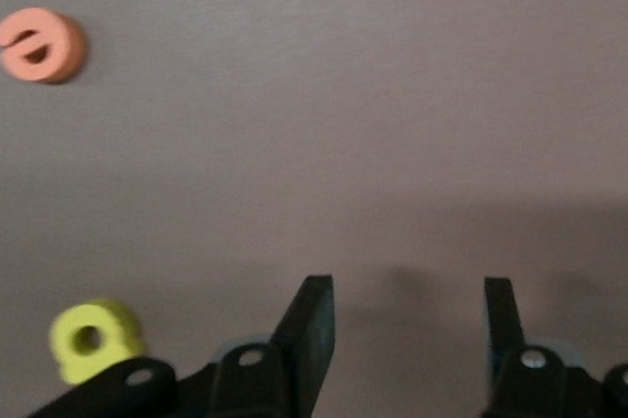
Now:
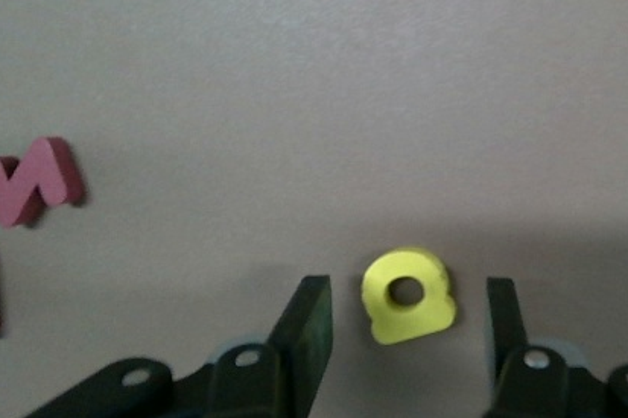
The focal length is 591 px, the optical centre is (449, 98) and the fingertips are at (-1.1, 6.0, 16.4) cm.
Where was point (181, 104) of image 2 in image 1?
out of view
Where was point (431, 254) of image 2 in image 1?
[114, 304]
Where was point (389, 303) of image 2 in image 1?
[72, 351]
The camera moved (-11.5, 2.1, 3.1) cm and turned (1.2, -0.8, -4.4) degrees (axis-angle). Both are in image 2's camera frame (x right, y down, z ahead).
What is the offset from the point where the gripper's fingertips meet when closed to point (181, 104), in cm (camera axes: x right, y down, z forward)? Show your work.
In image 1: out of view, so can't triangulate
Depth ≈ 18.3 cm
Right of the camera = (x - centre x) × depth / focal length = (181 - 449) × 18.3 / 591 = -8.3 cm
Down from the camera = (y - centre y) × depth / focal length = (104 - 98) × 18.3 / 591 = 0.2 cm
Offset = (right, down, depth) - fingertips = (-8.3, 0.2, 18.3) - (-1.1, 6.0, 16.4) = (-7.2, -5.8, 1.9) cm
Would the fingertips close on that exact spot? no
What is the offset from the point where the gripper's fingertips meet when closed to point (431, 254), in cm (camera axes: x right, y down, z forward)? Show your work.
In image 1: (114, 304)
Lens distortion: small
Without the rotation = (114, 304) rotated by (-1.2, 0.8, 4.4) degrees = (107, 290)
Parallax in x = 107 - 431 = -324 px
Pixels from centre = 107 - 449 = -342 px
Depth = (focal length × move right - pixels from centre × move ahead) / parallax = (591 × (-11.5) - (-342) × 3.1) / (-324) = (-6796.5 - (-1060.2)) / (-324) = -5736.3 / (-324) = 17.7 cm
Right of the camera = (x - centre x) × depth / focal length = (431 - 449) × 17.7 / 591 = -0.5 cm
Down from the camera = (y - centre y) × depth / focal length = (254 - 98) × 17.7 / 591 = 4.7 cm
Offset = (right, down, depth) - fingertips = (-0.5, 4.7, 17.7) - (-1.1, 6.0, 16.4) = (0.6, -1.3, 1.3) cm
Would the fingertips close on that exact spot? maybe
